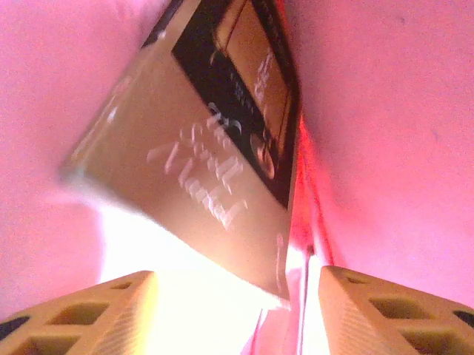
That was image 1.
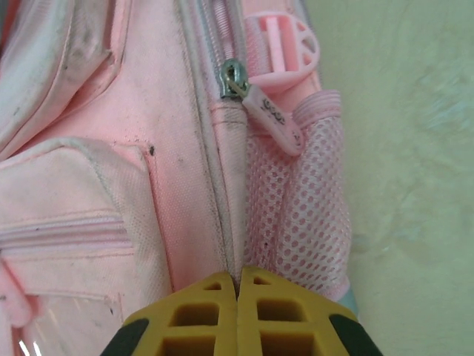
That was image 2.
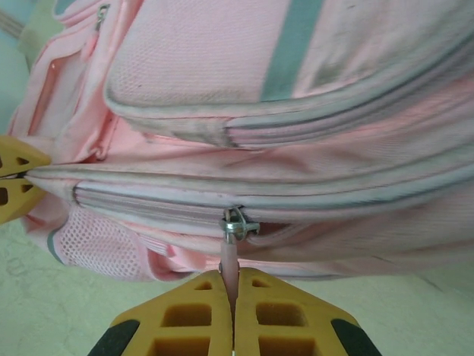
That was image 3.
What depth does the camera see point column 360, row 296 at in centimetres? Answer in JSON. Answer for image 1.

{"value_cm": 7}

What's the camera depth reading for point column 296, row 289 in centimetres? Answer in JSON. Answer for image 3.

{"value_cm": 8}

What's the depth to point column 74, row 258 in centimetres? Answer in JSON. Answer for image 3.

{"value_cm": 19}

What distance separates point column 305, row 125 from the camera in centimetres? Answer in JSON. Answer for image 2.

{"value_cm": 11}

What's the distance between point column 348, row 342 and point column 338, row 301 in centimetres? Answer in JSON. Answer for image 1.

{"value_cm": 1}

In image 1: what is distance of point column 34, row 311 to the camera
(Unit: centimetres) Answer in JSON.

{"value_cm": 7}

